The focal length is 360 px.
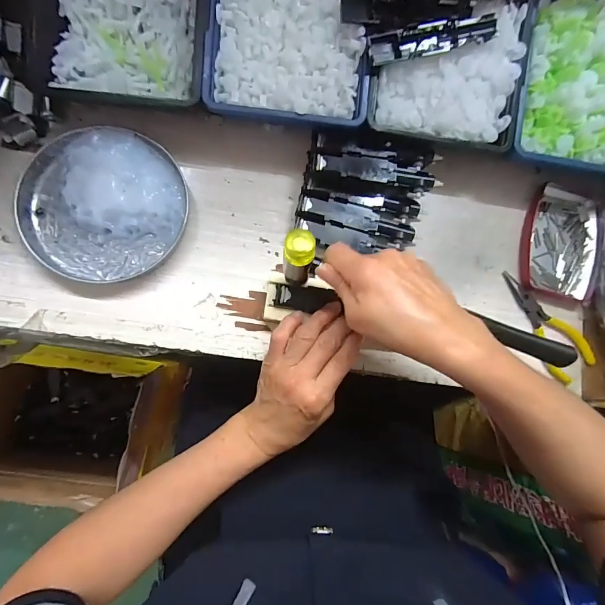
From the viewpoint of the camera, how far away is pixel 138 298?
336 mm

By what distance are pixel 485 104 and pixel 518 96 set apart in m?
0.031

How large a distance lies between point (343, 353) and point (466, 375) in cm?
9.7

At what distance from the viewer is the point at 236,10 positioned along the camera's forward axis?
0.308 metres

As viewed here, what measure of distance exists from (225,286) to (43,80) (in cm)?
23.2

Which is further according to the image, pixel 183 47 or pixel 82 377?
pixel 82 377

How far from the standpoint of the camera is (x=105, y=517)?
0.919 ft

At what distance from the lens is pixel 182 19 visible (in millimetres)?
340

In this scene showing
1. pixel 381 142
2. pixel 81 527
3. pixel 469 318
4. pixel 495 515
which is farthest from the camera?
pixel 495 515

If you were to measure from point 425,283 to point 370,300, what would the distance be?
42mm

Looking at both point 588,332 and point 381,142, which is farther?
point 588,332

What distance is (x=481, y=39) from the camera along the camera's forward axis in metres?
0.320

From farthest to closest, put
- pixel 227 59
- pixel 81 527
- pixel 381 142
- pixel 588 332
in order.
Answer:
pixel 588 332
pixel 381 142
pixel 227 59
pixel 81 527

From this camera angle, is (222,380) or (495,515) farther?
(495,515)

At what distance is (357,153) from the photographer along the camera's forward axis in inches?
13.29

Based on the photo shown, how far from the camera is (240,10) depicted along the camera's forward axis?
1.011 feet

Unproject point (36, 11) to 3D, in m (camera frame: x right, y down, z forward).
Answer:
(-0.224, -0.245, 0.301)

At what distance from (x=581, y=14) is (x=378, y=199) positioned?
0.248 metres

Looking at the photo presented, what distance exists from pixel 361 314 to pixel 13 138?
358 millimetres

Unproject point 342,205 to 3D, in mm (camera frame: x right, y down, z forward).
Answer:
(40, -95, 352)

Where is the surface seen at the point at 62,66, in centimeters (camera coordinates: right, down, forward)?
(-21.0, -20.6, 31.2)

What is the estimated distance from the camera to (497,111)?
0.339m

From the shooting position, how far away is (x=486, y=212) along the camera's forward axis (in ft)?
1.255
